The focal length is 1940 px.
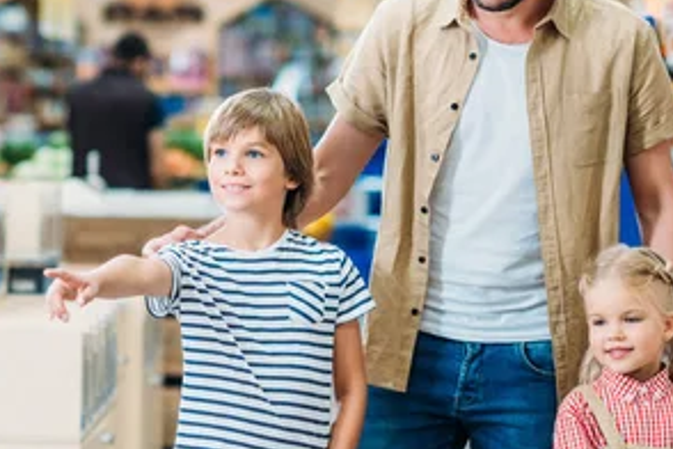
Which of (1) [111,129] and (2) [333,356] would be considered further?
(1) [111,129]

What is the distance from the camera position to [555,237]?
346 centimetres

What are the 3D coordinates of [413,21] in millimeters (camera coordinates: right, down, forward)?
(141, -374, 3584)

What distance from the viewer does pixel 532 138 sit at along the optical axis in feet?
11.4

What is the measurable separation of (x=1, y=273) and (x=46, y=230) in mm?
446

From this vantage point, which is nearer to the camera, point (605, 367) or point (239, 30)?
point (605, 367)

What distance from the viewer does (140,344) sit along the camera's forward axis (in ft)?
20.4

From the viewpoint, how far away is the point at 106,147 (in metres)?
10.9

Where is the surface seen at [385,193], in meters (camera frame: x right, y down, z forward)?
(0.09, -0.06, 3.58)

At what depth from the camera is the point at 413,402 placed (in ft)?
11.6

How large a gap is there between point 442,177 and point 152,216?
4096 millimetres

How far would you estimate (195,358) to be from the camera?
3.29 m

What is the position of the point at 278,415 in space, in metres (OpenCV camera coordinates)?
(-0.10, 0.32, 3.26)

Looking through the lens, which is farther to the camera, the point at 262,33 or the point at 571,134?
the point at 262,33

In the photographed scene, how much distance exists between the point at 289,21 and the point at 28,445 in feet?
63.9

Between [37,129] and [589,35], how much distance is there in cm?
1955

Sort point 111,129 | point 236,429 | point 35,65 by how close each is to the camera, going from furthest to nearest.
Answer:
point 35,65
point 111,129
point 236,429

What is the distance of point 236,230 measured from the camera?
3336mm

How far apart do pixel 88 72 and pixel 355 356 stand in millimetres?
19190

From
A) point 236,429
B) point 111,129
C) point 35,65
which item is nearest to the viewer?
point 236,429

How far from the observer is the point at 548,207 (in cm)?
346

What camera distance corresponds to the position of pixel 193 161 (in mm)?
13125

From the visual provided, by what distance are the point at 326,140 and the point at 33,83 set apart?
19.6 metres
